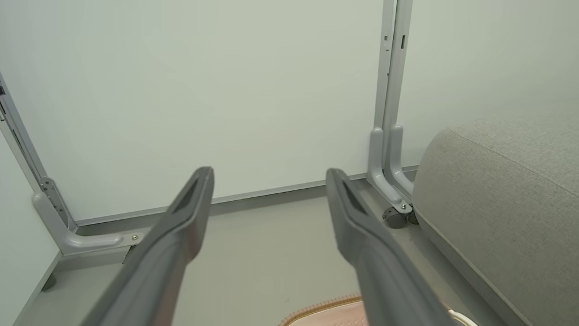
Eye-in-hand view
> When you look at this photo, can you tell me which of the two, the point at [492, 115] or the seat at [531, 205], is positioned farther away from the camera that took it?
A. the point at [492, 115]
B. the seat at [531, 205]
A
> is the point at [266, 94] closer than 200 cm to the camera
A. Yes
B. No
A
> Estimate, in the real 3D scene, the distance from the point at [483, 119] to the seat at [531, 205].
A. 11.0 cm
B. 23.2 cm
B
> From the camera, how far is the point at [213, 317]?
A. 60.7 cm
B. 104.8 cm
A
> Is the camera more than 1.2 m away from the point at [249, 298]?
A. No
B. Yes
A
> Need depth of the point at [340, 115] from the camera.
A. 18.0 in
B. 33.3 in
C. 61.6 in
B
